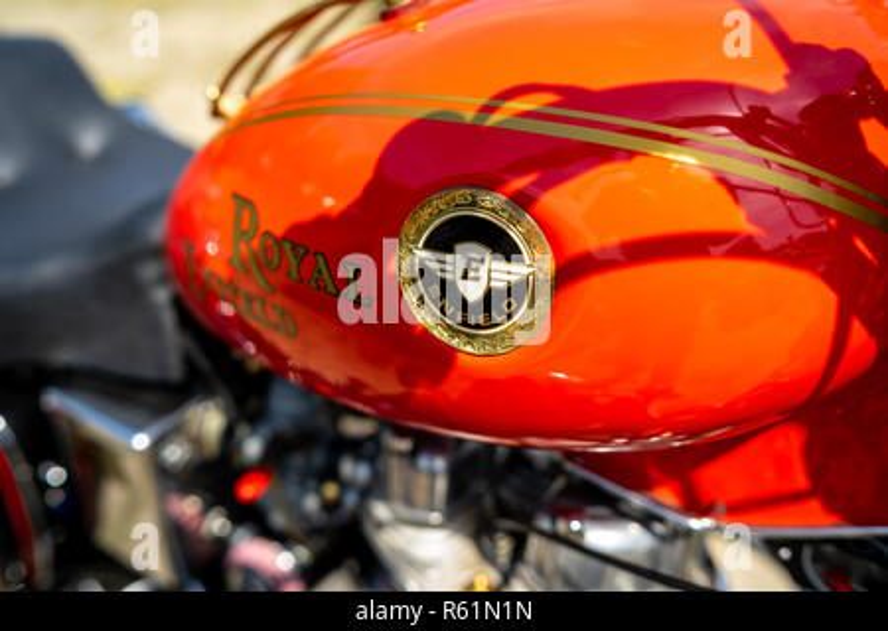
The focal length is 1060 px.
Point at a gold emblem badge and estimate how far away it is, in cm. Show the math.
Position in the image: (476, 271)
Endpoints: (429, 198), (525, 344)
Size in pixels = sqrt((525 - 429)^2 + (344 - 198)^2) = 175 px
Physical size ≈ 9.3 cm
Distance = focal length * physical size / size in pixels = 1060 * 9.3 / 175 = 56.3 cm
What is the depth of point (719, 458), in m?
0.658
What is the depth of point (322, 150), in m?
0.602
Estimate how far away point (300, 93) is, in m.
0.632
